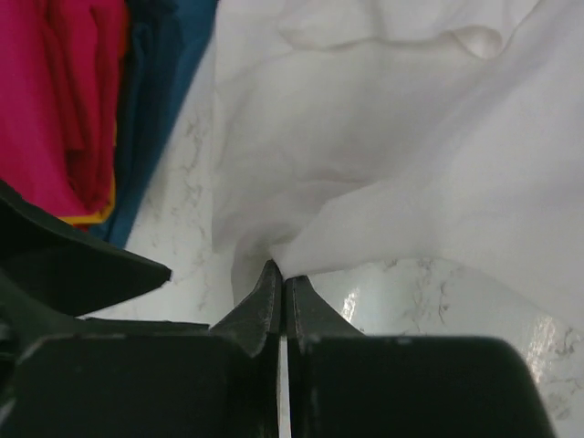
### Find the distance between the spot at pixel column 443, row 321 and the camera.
Approx. 213 millimeters.

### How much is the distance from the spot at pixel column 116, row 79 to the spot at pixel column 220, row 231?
Approx. 135 millimeters.

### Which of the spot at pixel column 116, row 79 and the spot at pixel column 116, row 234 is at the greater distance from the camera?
The spot at pixel column 116, row 234.

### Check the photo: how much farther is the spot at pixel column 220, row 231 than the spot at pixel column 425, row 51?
Approx. 53 millimeters.

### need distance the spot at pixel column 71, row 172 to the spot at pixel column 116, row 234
Approx. 76 millimeters.

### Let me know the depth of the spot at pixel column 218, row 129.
Approx. 289 millimeters.

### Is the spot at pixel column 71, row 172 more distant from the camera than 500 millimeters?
No.

